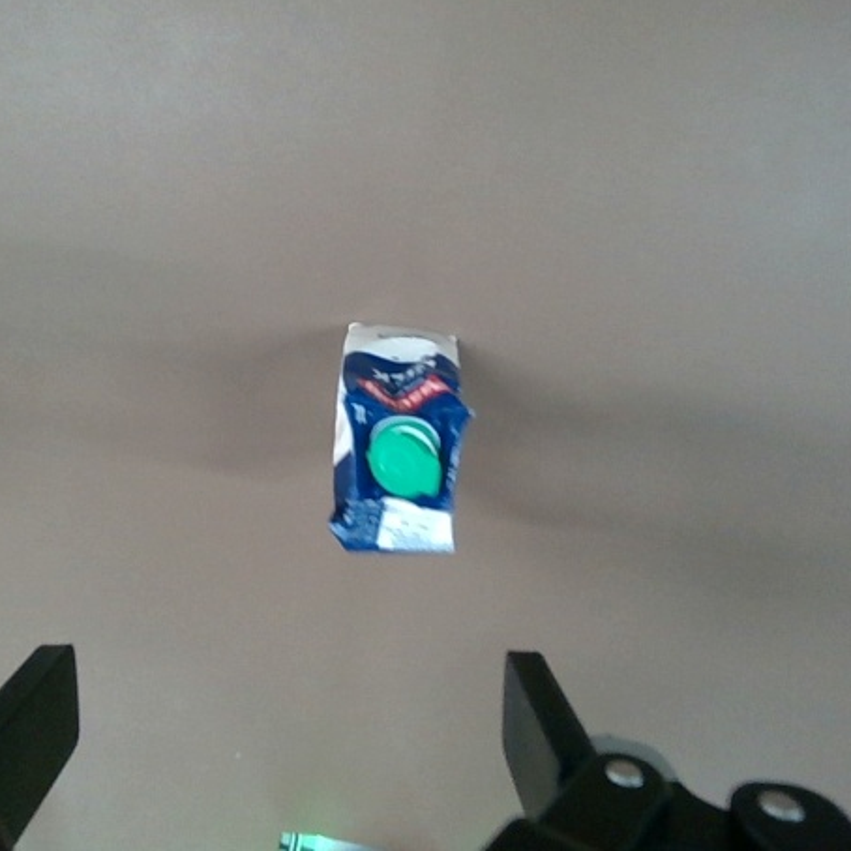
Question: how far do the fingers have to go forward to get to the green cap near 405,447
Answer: about 16.0 cm

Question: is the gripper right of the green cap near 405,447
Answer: nope

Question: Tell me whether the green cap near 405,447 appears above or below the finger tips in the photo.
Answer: above

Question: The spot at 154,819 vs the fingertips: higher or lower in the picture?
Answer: lower

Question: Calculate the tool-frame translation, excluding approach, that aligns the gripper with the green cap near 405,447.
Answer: right: 3.9 cm and up: 2.2 cm

